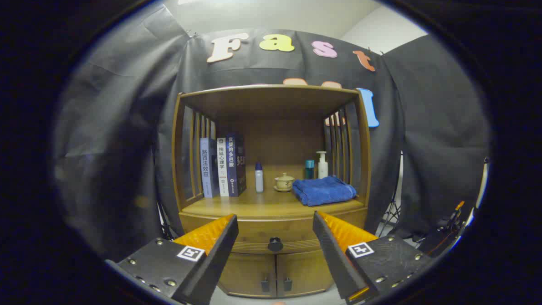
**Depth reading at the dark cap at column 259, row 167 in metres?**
0.611 m

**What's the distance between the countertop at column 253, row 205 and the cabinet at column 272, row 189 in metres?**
0.216 m

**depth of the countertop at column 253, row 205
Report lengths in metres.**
0.431 m

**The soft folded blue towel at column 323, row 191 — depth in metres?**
0.402 m

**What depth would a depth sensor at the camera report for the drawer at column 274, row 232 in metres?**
0.326 m

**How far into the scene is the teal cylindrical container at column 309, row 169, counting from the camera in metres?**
0.617 m

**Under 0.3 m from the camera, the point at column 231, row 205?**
no

